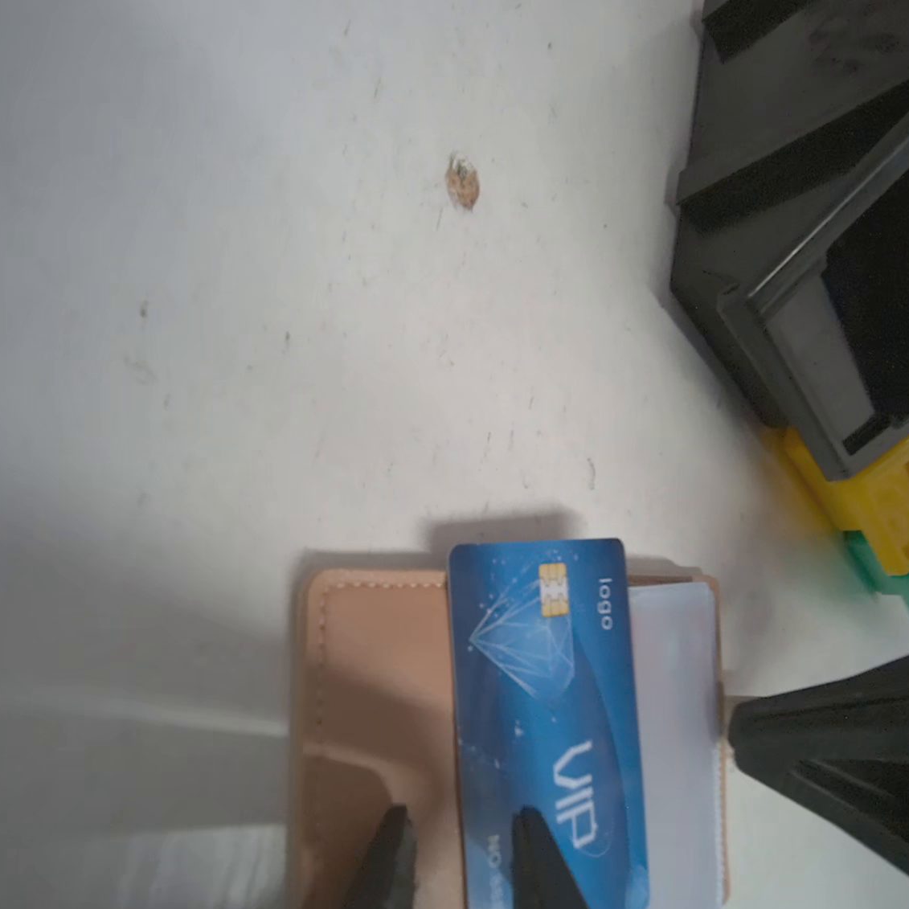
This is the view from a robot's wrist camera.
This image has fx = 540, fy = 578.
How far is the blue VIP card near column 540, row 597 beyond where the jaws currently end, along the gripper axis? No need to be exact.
1 inch
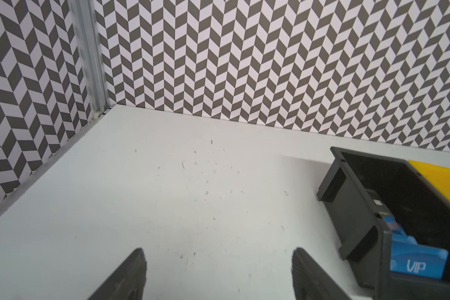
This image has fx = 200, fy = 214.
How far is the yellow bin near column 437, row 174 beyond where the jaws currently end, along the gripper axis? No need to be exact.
7 inches
